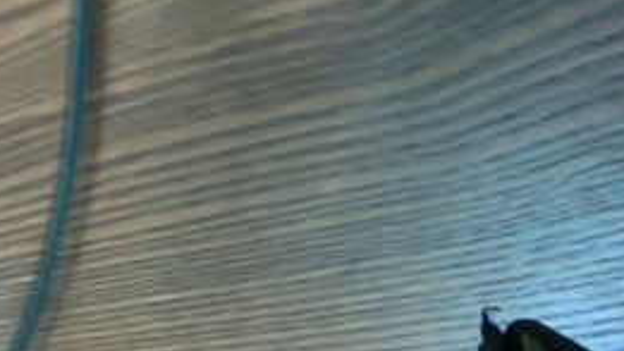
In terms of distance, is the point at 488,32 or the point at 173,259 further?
the point at 173,259

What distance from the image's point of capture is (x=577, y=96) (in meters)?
0.164

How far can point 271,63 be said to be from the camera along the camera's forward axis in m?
0.175

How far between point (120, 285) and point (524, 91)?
11.8cm

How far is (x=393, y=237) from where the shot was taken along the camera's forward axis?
0.188m

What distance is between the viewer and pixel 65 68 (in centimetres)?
18.8

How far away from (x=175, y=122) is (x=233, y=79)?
20 millimetres

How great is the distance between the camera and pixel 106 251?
21.3 cm

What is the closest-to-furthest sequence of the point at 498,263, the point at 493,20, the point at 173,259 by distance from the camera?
the point at 493,20 < the point at 498,263 < the point at 173,259

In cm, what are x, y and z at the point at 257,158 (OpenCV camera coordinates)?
(-1.3, -0.4, 18.7)

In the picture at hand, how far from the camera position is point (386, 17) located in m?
0.164

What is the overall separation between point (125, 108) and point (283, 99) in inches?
1.62

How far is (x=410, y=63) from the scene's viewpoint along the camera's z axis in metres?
0.168

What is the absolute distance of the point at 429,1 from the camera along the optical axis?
16.1 cm

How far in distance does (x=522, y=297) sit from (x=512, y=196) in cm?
2.5

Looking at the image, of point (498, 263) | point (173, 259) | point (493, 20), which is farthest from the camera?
point (173, 259)

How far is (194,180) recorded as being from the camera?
194 millimetres

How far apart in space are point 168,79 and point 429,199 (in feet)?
0.213

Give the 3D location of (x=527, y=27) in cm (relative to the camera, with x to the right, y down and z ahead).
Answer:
(4.1, -2.9, 15.9)

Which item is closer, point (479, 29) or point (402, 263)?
point (479, 29)

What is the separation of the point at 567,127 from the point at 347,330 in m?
0.074

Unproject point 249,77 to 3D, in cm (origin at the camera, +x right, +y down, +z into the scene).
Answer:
(-1.4, -2.2, 17.8)

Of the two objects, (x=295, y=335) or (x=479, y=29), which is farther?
(x=295, y=335)
